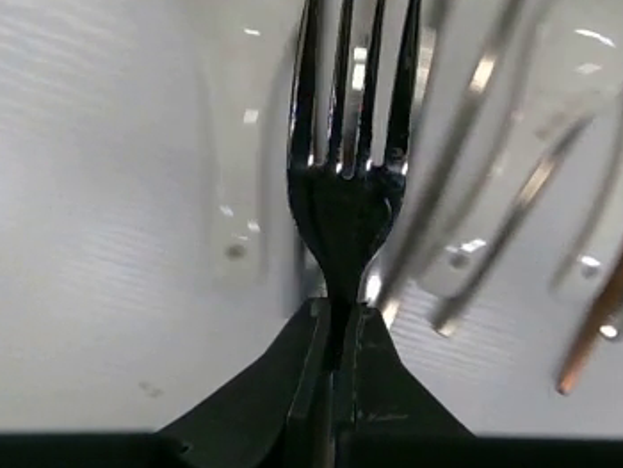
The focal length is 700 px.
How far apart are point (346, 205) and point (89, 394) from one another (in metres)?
0.163

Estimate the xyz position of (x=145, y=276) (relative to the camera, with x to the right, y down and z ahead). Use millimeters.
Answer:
(-57, 15, 245)

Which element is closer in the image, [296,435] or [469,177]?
[296,435]

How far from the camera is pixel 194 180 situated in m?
0.236

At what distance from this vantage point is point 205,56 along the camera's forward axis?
219 millimetres

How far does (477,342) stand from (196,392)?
0.367 feet

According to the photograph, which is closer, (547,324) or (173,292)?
(173,292)

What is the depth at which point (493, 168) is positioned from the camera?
0.811 ft

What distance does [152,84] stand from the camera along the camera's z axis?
0.222m

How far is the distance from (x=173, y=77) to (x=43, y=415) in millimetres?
131

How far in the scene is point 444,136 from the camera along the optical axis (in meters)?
0.244

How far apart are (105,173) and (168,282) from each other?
1.70 inches

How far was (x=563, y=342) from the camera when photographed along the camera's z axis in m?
0.286

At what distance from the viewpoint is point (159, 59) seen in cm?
22.0

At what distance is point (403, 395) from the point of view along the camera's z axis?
0.300ft

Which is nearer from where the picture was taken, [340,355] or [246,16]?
[340,355]

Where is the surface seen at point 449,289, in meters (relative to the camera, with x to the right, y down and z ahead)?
(0.053, 0.021, 0.265)

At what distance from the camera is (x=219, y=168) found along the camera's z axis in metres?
0.232

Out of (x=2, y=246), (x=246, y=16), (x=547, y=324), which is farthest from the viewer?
(x=547, y=324)

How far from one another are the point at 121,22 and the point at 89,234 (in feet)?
0.227

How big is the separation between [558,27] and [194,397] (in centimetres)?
18.4

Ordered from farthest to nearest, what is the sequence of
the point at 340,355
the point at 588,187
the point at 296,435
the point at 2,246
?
the point at 588,187, the point at 2,246, the point at 340,355, the point at 296,435

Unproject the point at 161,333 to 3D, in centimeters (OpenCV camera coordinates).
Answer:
(-5.3, 3.6, 25.4)
